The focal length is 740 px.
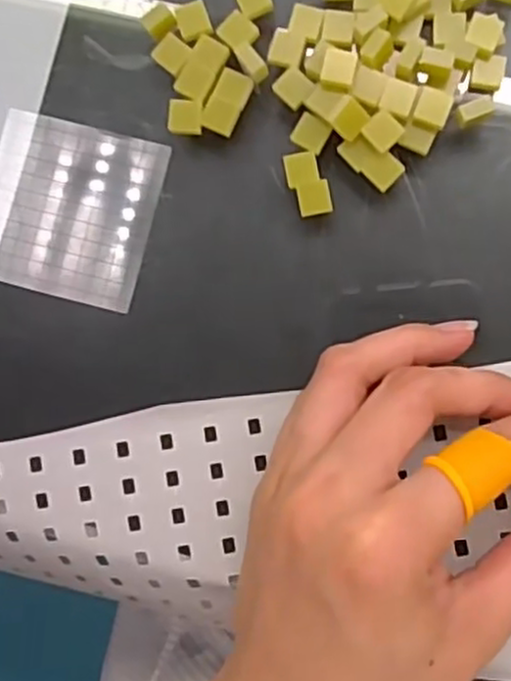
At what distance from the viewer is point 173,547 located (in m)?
0.246

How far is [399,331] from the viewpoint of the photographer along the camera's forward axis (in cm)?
22.0

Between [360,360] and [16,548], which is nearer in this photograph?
[360,360]

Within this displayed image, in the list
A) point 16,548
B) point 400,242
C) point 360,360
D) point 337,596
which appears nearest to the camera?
point 337,596

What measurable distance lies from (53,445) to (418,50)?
17.2cm

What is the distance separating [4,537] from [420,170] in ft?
0.609

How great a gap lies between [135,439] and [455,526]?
0.108 metres

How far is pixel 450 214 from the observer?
0.776 feet

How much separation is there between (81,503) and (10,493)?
2.4cm

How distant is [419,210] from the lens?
235 mm

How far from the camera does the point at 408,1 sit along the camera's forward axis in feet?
0.729

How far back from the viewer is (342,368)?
0.213 meters

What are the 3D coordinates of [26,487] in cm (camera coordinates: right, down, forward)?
(-7.4, 4.8, 25.3)

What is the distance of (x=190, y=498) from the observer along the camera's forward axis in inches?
9.68

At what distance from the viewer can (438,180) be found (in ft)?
0.779

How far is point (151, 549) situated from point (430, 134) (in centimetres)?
16.2

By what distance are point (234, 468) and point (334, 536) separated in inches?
2.41

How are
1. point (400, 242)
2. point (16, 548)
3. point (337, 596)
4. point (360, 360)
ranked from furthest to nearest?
point (16, 548) > point (400, 242) > point (360, 360) > point (337, 596)

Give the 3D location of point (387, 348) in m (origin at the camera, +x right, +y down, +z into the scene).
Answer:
(0.039, 0.002, 0.217)

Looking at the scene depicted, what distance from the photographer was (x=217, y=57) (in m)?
0.239

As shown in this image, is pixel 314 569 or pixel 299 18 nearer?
pixel 314 569

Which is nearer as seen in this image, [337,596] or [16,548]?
[337,596]

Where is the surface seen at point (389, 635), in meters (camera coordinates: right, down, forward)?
(0.033, 0.072, 0.185)
